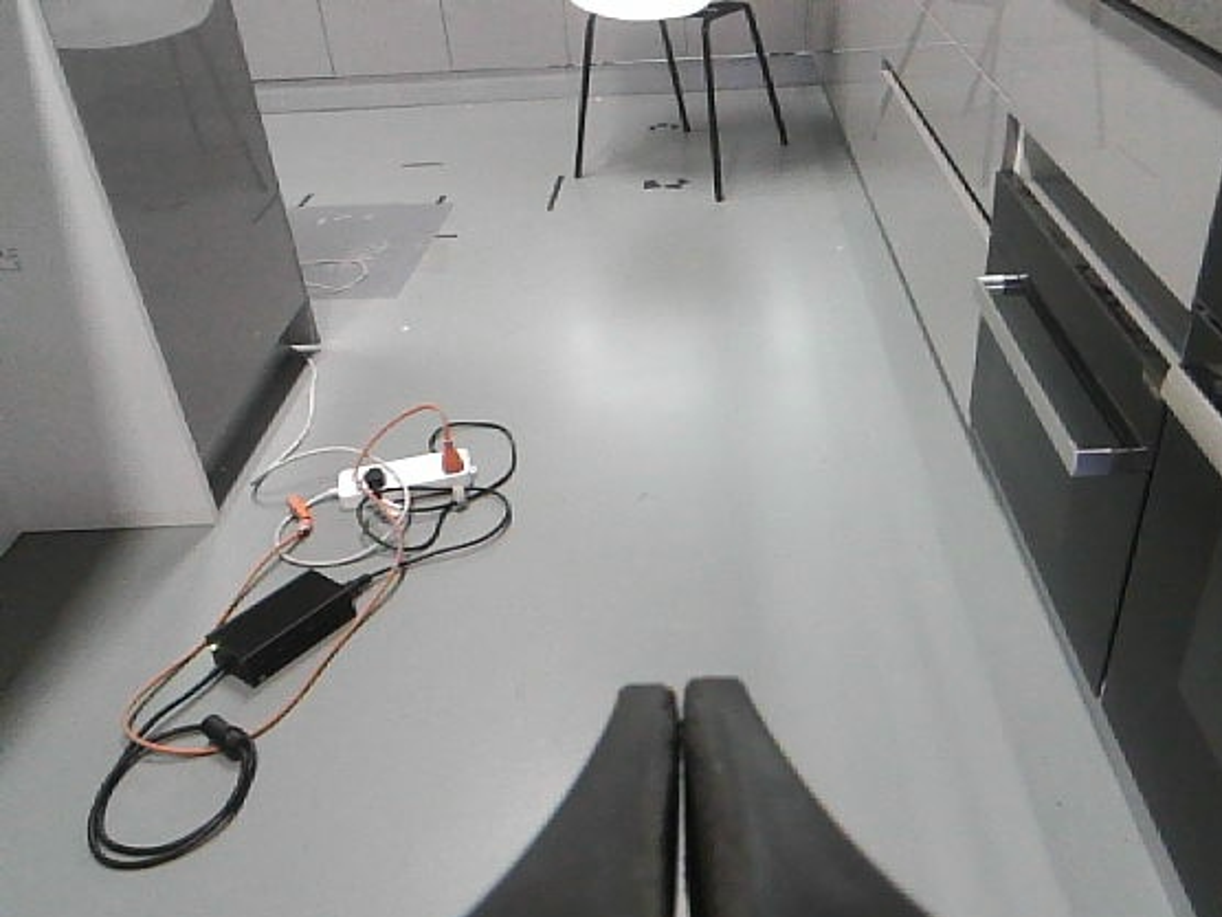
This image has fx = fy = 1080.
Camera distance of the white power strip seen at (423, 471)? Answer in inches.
Roughly 70.3 inches from the viewpoint.
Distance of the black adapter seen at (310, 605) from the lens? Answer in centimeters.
Roughly 148.0 centimeters from the viewpoint.
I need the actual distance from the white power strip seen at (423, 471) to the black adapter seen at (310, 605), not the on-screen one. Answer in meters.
They're about 0.367 meters apart.
